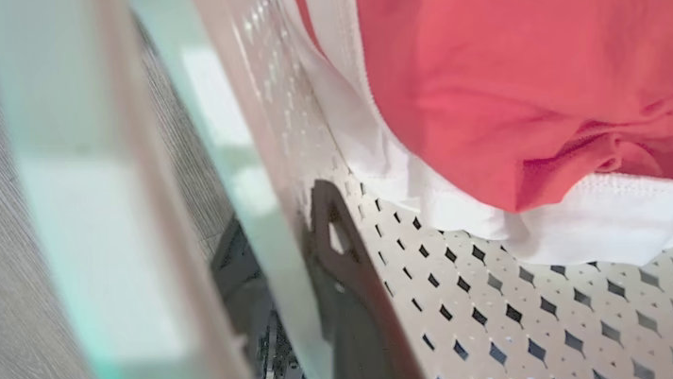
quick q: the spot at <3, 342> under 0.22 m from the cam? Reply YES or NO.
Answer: NO
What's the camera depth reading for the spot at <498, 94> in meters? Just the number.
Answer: 0.126
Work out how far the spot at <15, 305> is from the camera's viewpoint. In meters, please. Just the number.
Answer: 0.471
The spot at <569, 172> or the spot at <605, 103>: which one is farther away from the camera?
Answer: spot at <569, 172>
